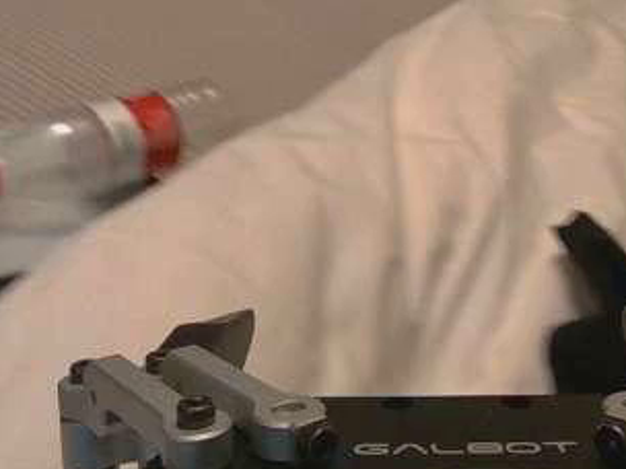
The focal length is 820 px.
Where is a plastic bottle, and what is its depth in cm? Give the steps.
Pixel: (44, 179)
Edges: (75, 111), (107, 195)
Size in the image = √((107 - 75)² + (195 - 111)²) = 90 px
Real size ≈ 6.3 cm
Distance from the camera = focal length · real size / size in the image = 820 · 6.3 / 90 = 57.4 cm
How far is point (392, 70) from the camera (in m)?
0.590
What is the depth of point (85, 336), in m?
0.272
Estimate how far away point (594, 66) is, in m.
0.676
